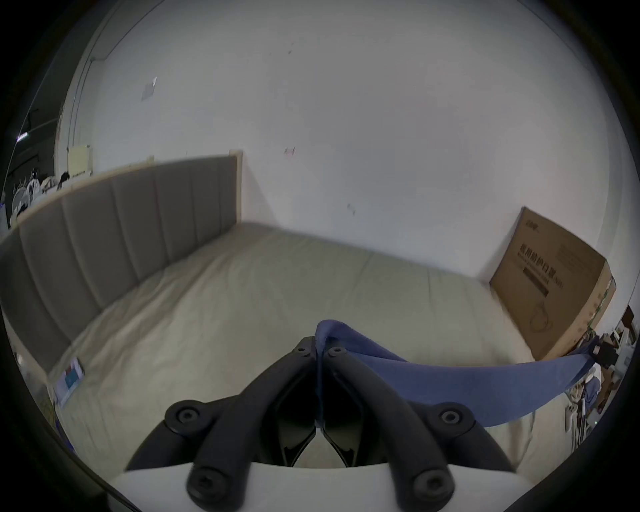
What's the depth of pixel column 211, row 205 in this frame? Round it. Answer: 78 cm
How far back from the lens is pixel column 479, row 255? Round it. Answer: 81 cm
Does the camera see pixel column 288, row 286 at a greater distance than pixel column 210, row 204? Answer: no
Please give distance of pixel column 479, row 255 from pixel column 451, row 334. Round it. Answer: 62 cm
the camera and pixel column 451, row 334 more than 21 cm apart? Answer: yes
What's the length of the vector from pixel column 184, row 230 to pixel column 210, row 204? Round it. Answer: 18 cm
